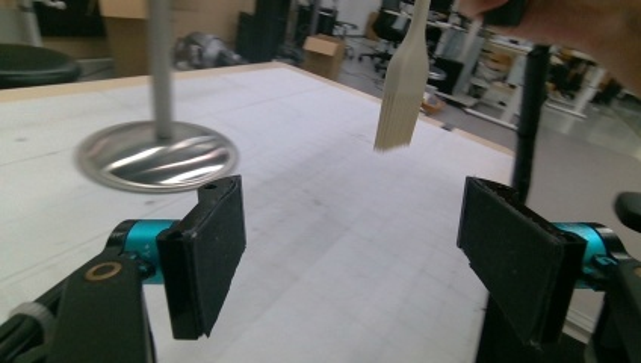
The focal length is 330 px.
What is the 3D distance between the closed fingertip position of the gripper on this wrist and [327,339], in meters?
0.124

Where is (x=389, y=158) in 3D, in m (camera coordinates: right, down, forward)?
(0.092, -0.032, 0.442)

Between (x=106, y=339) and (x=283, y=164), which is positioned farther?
(x=283, y=164)

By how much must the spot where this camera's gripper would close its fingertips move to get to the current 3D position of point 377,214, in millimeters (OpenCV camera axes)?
(46, 24, 210)

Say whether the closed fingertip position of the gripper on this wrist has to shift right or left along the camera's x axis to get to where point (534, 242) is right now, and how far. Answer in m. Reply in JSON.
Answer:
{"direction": "right", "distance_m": 0.037}

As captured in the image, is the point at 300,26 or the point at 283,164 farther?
the point at 300,26

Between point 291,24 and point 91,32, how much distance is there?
2.083m

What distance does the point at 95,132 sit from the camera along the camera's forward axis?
0.336m

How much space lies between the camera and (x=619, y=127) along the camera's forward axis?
12.437 ft

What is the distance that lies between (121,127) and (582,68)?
15.696 feet

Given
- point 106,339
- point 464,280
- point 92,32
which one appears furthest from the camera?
point 92,32

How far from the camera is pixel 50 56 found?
3.443ft

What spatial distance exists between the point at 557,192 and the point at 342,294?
234.9 cm

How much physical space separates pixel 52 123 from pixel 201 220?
0.377 metres

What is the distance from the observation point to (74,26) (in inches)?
76.31

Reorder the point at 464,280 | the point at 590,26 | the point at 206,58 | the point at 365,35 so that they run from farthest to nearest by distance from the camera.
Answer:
the point at 365,35 > the point at 206,58 > the point at 464,280 > the point at 590,26

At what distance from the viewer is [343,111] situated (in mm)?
570

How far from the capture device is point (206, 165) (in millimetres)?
325

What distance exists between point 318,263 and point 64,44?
8.038 feet

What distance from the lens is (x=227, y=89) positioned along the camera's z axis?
0.535 meters

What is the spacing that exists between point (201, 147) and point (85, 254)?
0.160m

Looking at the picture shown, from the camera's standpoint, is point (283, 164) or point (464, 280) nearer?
point (464, 280)

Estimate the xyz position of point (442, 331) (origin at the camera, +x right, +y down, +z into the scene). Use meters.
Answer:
(0.082, 0.102, 0.221)

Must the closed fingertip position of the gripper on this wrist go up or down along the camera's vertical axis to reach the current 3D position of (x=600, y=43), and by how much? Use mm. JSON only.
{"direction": "up", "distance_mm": 99}

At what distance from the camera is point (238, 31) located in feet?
10.396

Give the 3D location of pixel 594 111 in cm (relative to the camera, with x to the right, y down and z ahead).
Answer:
(343.0, -88.2, 407.1)

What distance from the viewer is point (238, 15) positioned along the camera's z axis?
3158 millimetres
